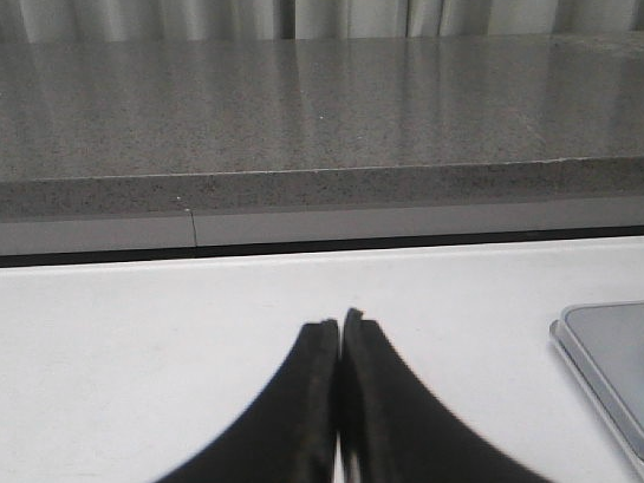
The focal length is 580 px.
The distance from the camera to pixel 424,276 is 22 in.
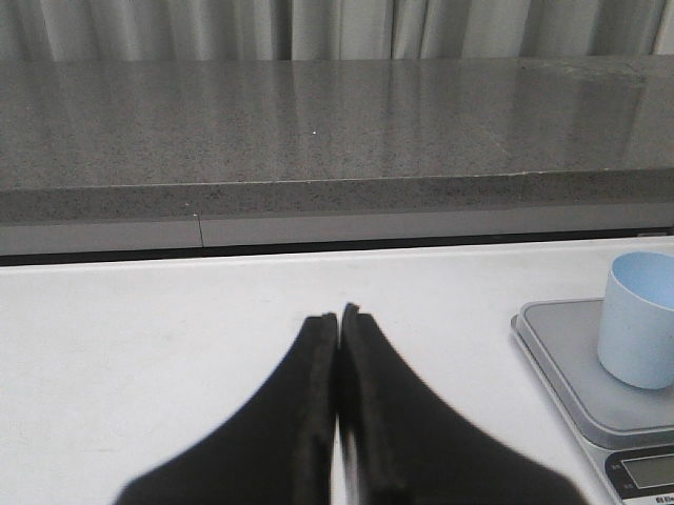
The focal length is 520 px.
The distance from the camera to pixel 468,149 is 26 in.
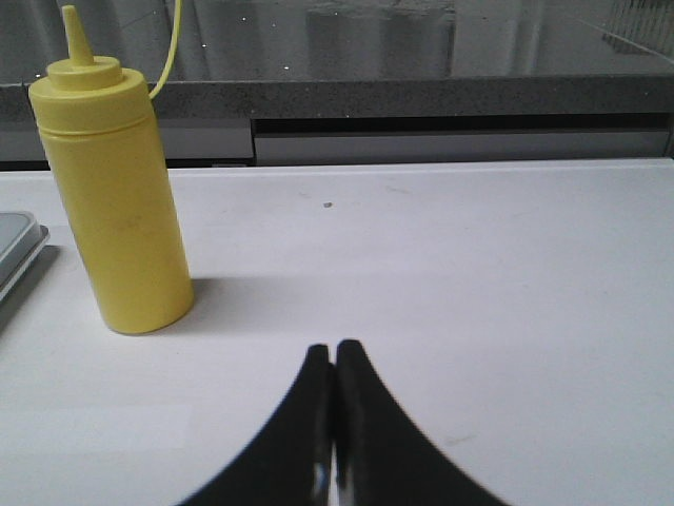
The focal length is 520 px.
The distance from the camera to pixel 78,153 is 11 in.
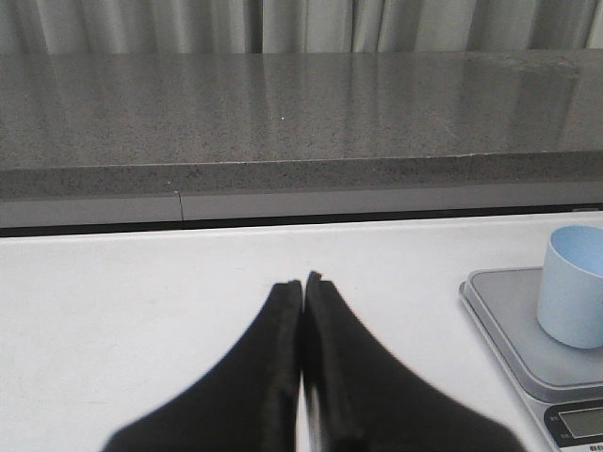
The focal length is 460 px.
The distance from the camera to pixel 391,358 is 3 in.
